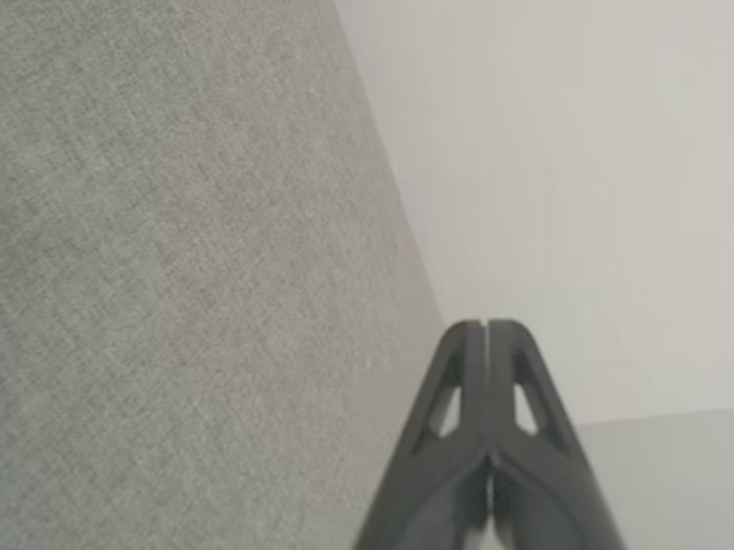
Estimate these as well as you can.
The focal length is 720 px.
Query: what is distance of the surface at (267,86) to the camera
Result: Roughly 298 mm.
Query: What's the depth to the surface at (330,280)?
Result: About 319 mm.
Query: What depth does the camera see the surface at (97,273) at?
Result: The depth is 198 mm.
